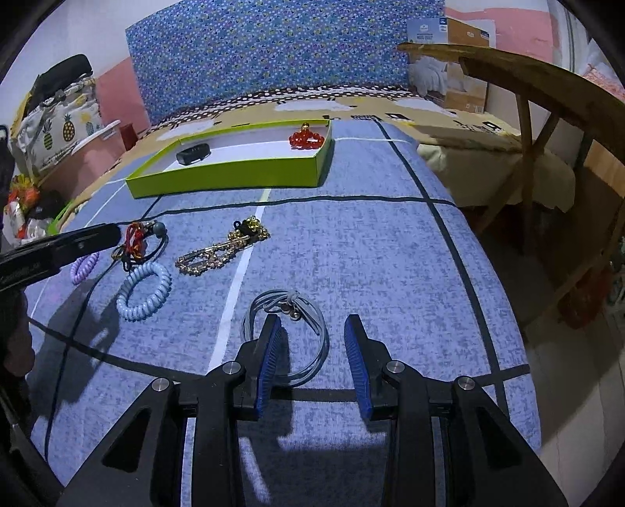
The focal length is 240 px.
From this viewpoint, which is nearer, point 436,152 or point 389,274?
point 389,274

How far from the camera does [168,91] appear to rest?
1013 mm

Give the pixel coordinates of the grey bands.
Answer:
(287, 332)

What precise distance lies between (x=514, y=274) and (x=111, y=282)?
1099mm

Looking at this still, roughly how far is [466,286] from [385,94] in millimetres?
1300

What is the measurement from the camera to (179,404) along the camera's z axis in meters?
0.062

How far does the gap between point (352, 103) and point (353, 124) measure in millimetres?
652

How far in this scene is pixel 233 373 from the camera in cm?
7.4

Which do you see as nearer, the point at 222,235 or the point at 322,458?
the point at 322,458

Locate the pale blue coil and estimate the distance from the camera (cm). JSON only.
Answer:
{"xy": [145, 291], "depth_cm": 15.7}

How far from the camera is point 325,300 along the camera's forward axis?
0.142m

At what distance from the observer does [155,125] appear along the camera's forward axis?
1.114 meters

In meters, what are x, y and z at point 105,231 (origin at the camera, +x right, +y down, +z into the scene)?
(-0.157, -0.023, 0.133)

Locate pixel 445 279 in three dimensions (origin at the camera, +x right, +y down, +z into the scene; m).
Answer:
(0.090, 0.012, 0.144)

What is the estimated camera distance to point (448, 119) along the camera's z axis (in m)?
0.696

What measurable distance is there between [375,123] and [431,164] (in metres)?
0.214

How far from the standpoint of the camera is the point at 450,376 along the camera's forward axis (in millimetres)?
100

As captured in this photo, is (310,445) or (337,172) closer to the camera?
(310,445)

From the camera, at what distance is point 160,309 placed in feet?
0.471
